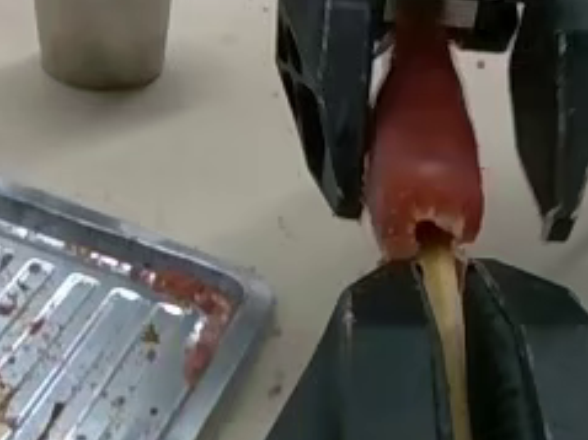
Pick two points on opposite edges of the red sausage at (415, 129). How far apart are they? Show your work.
Physical size ~ 1.4 cm
Edges: (373, 136), (468, 121)
Apparent size = sqrt((468 - 373)**2 + (136 - 121)**2) = 96 px
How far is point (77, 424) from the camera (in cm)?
22.3
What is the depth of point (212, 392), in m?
0.230
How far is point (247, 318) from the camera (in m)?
0.253
